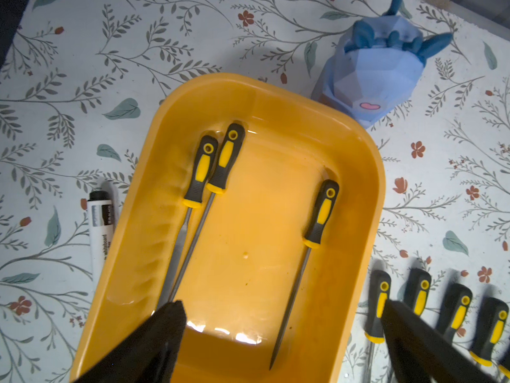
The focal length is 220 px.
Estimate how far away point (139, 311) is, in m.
0.179
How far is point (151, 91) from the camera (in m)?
0.202
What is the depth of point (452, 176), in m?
0.225
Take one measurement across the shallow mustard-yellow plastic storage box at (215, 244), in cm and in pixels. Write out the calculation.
Real size ≈ 16.4 cm
Opposite edges: (120, 218), (362, 284)
Apparent size = √((362 − 120)² + (284 − 218)²) = 251 px
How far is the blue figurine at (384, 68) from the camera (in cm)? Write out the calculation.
Real size ≈ 5.3 cm
Opposite edges: (342, 36), (412, 89)
Apparent size = √((412 − 342)² + (89 − 36)²) = 88 px
Depth = focal length × real size ÷ apparent size = 220 × 5.3 ÷ 88 = 13.2 cm
